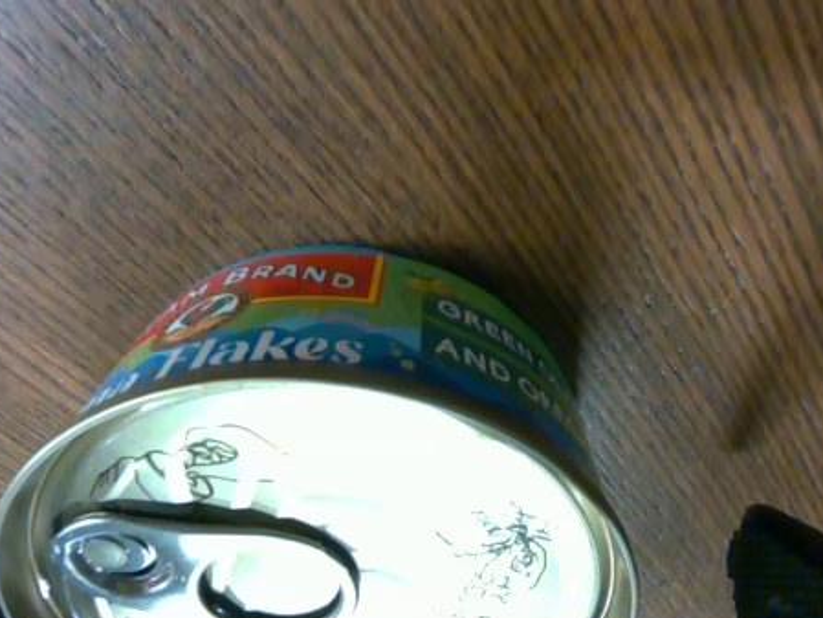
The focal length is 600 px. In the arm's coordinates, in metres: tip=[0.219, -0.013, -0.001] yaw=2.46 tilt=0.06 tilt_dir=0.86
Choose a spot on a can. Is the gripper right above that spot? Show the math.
Can: pixel (314, 494)
Spot straight below the gripper: (437, 541)
Offset right in the picture ≈ -0.014 m
Offset up in the picture ≈ 0.026 m
Picture right, in the arm's axes = (cos(yaw), sin(yaw)) = (cos(2.46), sin(2.46)) = (-0.777, 0.630)
Picture up, in the arm's axes = (-sin(yaw), cos(yaw)) = (-0.630, -0.777)
Move = offset right * picture right + offset up * picture up = -0.014 * (-0.777, 0.630) + 0.026 * (-0.630, -0.777) = (-0.006, -0.029) m
New position = tip + move = (0.219, -0.013) + (-0.006, -0.029) = (0.213, -0.042) m
Distance to move = sqrt((-0.006)^2 + (-0.029)^2) = 0.030 m
Lined up (within 0.02 m)? 0.030 >= 0.02, so no
